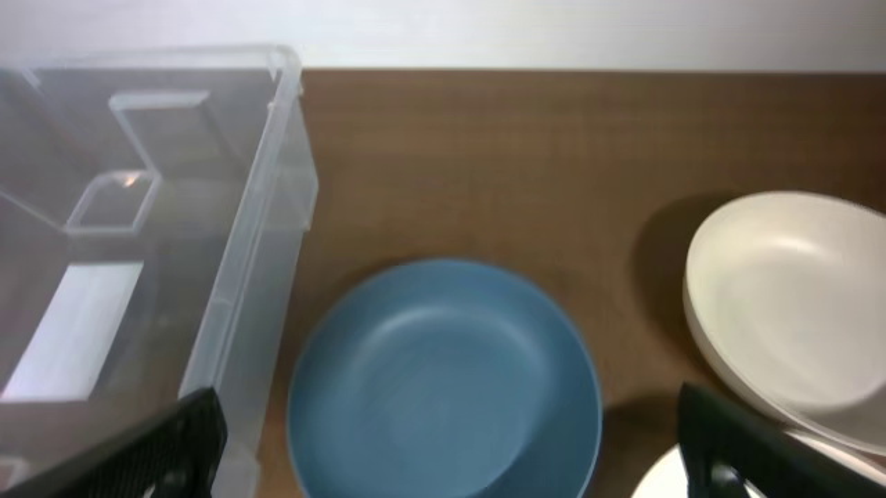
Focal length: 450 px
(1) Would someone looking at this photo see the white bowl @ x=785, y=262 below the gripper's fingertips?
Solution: No.
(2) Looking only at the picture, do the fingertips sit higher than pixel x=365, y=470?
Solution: Yes.
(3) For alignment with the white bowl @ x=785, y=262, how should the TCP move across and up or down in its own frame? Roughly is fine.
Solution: Right: 30 centimetres / down: 10 centimetres.
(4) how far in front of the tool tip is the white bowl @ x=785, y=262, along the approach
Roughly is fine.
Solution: 27 centimetres.
